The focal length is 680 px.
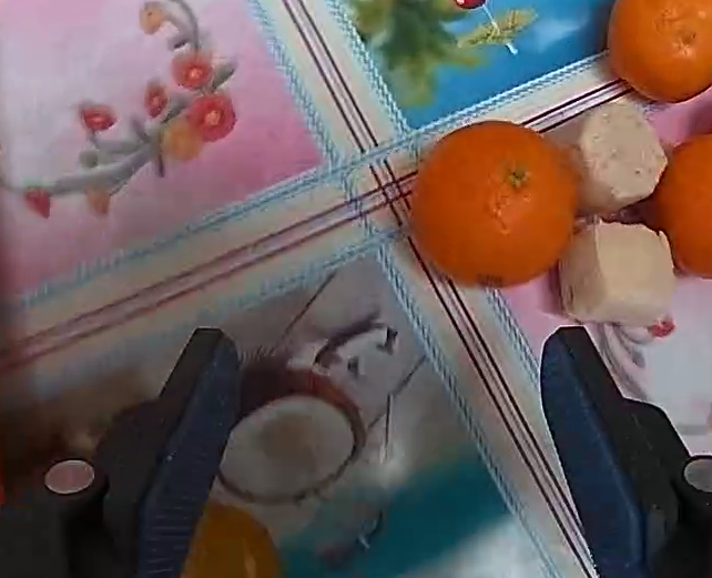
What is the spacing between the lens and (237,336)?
0.15m

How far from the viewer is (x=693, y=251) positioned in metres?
0.14

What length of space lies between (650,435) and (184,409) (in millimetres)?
66

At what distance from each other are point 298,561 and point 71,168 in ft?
0.35

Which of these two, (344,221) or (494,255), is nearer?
(494,255)

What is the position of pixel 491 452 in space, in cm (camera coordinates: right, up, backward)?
(3.0, -3.8, -15.2)

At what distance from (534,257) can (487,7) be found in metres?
0.08

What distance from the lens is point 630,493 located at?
78 mm

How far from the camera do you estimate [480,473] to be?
151 millimetres

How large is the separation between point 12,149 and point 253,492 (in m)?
0.10

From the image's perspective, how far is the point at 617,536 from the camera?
0.08m

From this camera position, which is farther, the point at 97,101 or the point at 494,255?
the point at 97,101

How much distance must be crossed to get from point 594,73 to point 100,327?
144 mm

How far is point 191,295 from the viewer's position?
0.499 feet

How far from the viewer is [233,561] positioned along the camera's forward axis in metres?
0.14

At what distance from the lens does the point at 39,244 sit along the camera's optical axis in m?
0.15

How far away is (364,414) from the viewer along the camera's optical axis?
0.496 feet

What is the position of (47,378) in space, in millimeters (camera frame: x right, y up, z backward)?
(-70, -23, -145)

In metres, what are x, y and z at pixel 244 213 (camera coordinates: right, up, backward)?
(-0.026, 0.017, -0.157)
